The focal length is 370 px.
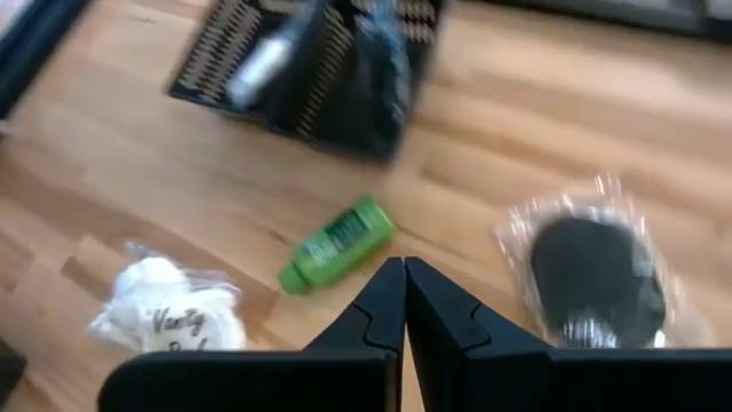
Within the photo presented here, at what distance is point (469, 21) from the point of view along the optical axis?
0.348 m

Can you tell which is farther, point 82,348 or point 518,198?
point 82,348

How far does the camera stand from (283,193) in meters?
0.337

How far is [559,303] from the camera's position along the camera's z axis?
25.5 cm

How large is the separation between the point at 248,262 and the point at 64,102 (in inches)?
13.34

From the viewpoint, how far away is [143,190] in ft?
1.229

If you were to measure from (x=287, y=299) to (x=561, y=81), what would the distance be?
291 mm

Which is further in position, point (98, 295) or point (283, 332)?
point (98, 295)

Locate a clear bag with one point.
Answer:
(591, 275)

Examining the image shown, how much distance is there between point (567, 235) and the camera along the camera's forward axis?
268 millimetres

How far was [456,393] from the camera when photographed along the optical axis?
61mm

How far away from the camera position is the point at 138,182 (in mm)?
379

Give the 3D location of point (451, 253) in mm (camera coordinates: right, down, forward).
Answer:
(60, 36, 287)

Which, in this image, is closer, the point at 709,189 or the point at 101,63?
the point at 709,189

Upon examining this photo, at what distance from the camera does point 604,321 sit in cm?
24.5

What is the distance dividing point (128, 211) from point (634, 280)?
0.443 m

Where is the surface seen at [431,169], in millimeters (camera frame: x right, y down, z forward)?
(49, -30, 311)

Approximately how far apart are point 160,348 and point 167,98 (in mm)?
266
